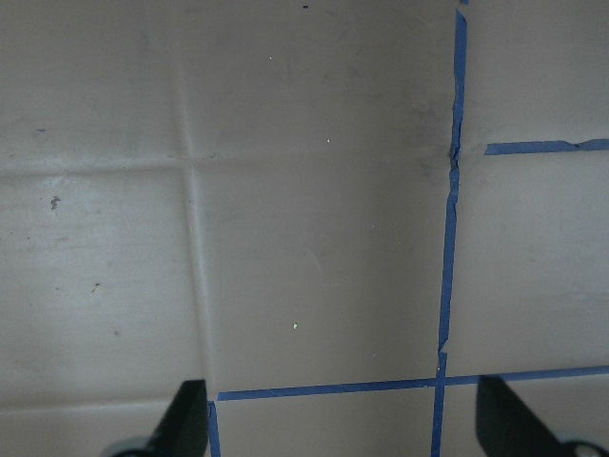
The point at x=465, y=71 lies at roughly 38 cm from the camera.
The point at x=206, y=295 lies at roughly 42 cm from the camera.
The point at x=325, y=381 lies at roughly 45 cm from the camera.
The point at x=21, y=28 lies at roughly 35 cm from the camera.
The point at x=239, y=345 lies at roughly 44 cm from the camera.
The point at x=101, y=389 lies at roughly 44 cm from the camera.
